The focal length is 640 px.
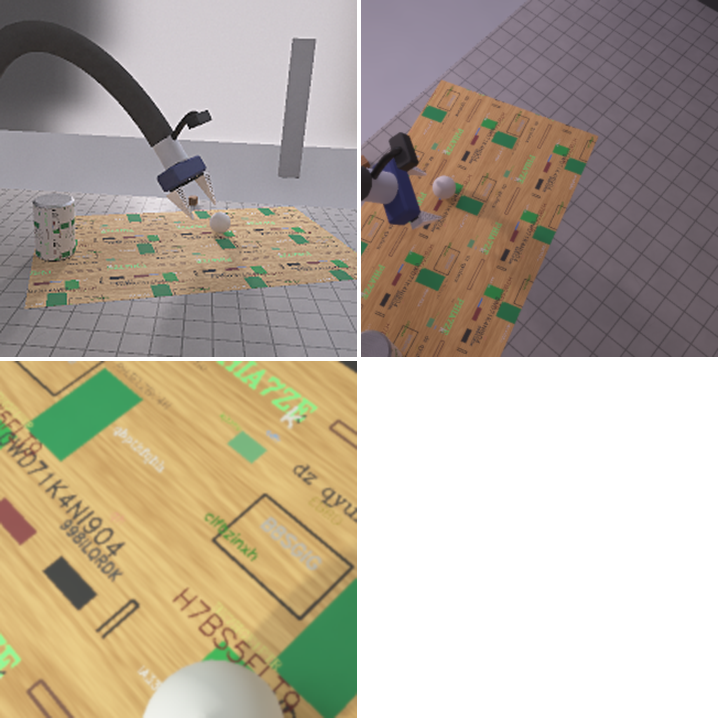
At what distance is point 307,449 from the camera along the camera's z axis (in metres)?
0.281

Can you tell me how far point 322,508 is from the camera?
26.6 centimetres

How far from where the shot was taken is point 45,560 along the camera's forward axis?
281 millimetres

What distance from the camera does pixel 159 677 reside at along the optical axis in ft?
0.809

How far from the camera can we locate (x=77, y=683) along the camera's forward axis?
0.252m

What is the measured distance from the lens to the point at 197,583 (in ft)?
0.858
